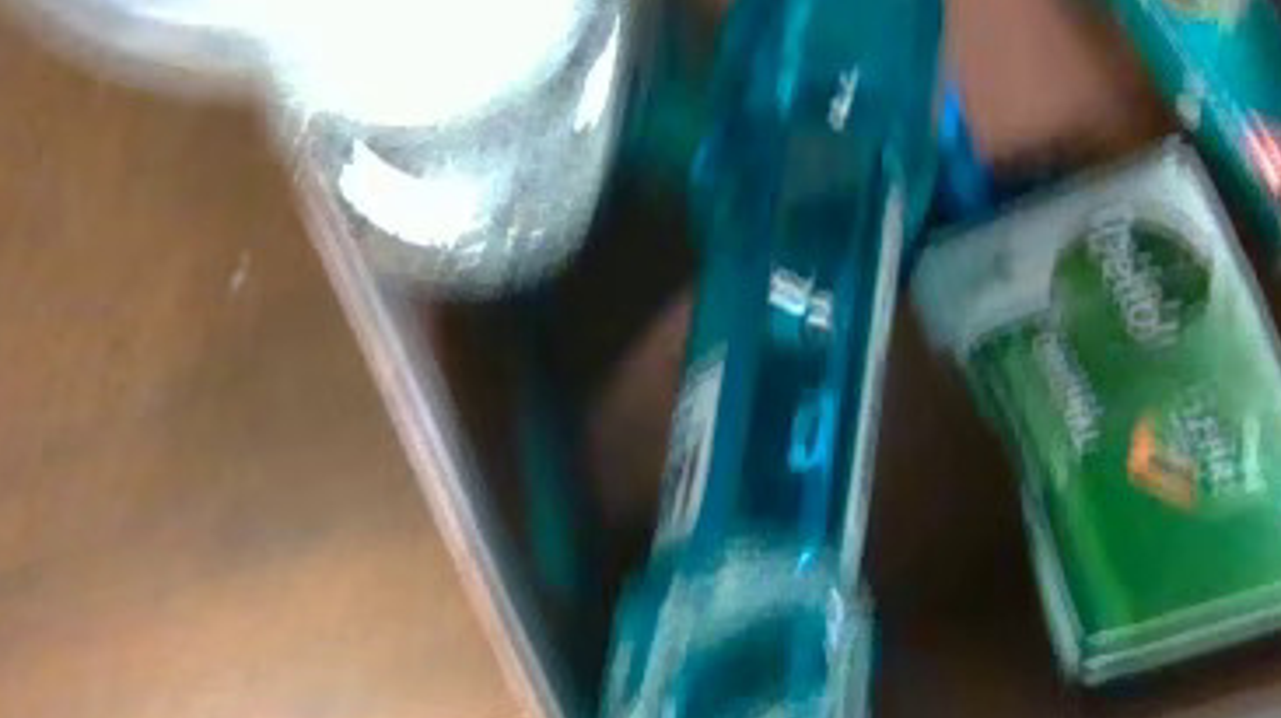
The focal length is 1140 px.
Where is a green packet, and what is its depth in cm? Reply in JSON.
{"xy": [1216, 534], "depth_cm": 19.3}
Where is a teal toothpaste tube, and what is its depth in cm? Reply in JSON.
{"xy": [1279, 155], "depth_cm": 22.0}
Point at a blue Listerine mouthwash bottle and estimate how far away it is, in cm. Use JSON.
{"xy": [740, 625], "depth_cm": 14.5}
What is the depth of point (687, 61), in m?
0.227
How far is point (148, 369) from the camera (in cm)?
25.5
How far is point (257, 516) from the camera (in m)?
0.266
